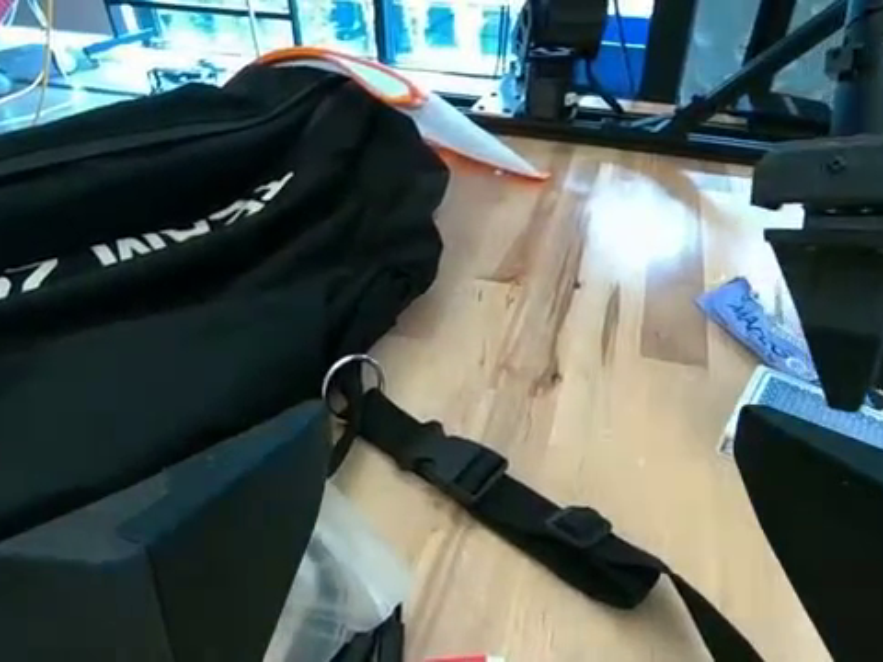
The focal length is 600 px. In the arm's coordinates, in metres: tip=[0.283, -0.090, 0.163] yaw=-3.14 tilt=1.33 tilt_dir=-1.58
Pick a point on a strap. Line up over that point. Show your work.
Strap: pixel (488, 488)
Spot straight below the gripper: below the image
Error right in the image ≈ 0.004 m
Error up in the image ≈ 0.116 m
Image right, in the arm's axes = (cos(yaw), sin(yaw)) = (cos(-3.14), sin(-3.14)) = (-1.000, -0.002)
Image up, in the arm's axes = (-sin(yaw), cos(yaw)) = (0.002, -1.000)
Move = error right × image right + error up × image up = 0.004 × (-1.000, -0.002) + 0.116 × (0.002, -1.000) = (-0.004, -0.116) m
New position = tip + move = (0.283, -0.090) + (-0.004, -0.116) = (0.279, -0.206) m
Length of the move = √((-0.004)² + (-0.116)²) = 0.116 m
Lined up to begin with (within 0.02 m)? 0.116 ≥ 0.02, so no
